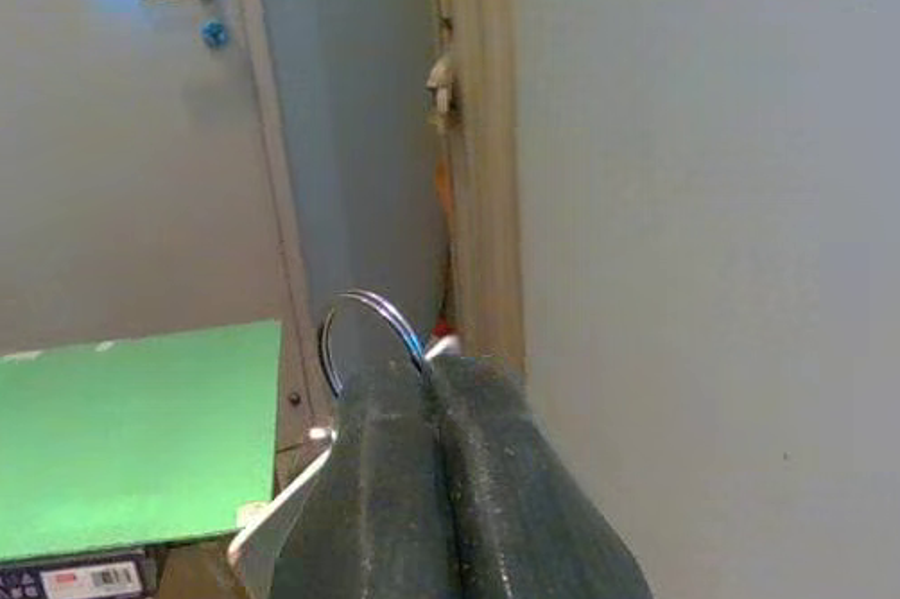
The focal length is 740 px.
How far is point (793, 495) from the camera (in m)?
0.449
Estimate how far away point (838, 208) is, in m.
0.375
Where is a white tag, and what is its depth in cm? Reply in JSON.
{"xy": [103, 580], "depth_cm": 57.2}
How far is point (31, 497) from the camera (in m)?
0.637
